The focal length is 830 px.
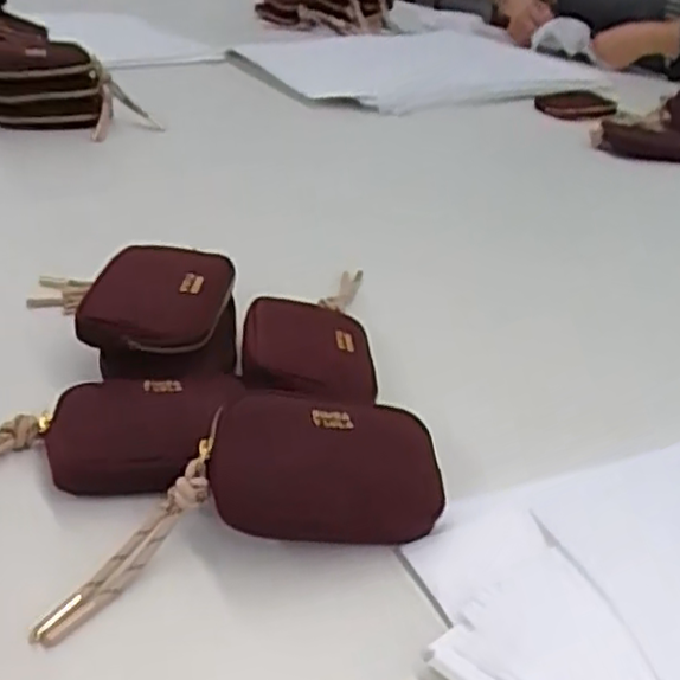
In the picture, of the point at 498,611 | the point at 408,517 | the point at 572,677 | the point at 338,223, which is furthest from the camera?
the point at 338,223

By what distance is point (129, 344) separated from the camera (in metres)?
0.479

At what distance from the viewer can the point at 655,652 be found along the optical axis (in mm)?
508

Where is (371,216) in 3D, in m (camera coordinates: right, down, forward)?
(0.046, -0.182, 1.209)

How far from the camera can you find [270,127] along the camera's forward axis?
1062 mm

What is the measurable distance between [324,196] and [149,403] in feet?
2.502

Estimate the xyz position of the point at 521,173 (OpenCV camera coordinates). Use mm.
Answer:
(267, -244, 1202)

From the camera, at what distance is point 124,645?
0.361m

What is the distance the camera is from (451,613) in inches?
14.65

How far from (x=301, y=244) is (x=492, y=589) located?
35.11 inches

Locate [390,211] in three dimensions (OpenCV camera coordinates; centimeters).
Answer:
(7.4, -18.9, 120.8)

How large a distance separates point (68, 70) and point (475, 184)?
596mm

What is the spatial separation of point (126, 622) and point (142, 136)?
0.657m

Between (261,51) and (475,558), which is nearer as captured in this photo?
(475,558)

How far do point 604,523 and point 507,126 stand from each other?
2.560ft

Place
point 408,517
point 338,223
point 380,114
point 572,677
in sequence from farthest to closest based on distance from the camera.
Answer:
point 338,223
point 380,114
point 408,517
point 572,677

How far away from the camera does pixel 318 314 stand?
54.7 centimetres

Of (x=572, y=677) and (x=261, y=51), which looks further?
(x=261, y=51)

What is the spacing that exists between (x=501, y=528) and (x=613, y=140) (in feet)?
2.471

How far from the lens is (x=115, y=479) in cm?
42.0

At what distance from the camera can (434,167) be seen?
1179 millimetres

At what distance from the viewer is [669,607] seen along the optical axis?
0.508 meters

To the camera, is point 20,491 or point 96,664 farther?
point 20,491
